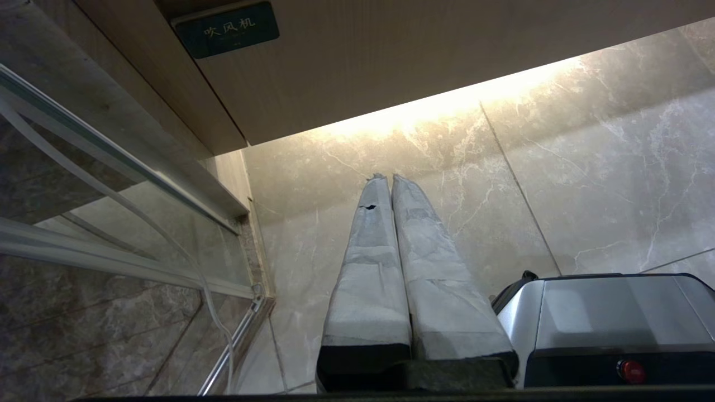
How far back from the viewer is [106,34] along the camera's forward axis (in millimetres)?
343

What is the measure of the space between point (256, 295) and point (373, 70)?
17.91 inches

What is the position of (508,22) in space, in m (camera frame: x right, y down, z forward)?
(0.219, -0.265, 0.505)

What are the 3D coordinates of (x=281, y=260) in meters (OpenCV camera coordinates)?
(-0.151, 0.107, 0.766)

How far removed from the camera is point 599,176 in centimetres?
80.0

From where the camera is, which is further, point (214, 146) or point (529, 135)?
point (529, 135)

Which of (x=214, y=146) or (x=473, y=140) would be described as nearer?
(x=214, y=146)

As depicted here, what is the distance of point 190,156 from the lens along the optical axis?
19.22 inches

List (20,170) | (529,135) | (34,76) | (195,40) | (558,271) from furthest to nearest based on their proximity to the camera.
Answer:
(529,135) > (558,271) > (195,40) > (34,76) > (20,170)

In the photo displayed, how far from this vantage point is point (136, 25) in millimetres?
344

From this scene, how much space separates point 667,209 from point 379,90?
0.70 m

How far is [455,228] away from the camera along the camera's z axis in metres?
0.78

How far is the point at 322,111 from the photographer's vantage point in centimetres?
57.3

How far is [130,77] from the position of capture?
370 mm

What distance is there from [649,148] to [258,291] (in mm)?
919

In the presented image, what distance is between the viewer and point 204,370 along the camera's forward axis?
26.00 inches

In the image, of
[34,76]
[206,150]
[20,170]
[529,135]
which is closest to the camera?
[20,170]

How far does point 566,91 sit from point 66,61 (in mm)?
962

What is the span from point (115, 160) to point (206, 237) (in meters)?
0.22

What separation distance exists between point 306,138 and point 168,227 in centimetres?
47.1

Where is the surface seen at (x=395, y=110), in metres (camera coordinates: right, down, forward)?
(0.101, -0.237, 0.867)

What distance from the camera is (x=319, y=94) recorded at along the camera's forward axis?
1.742ft

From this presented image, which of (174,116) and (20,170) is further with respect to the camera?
(174,116)
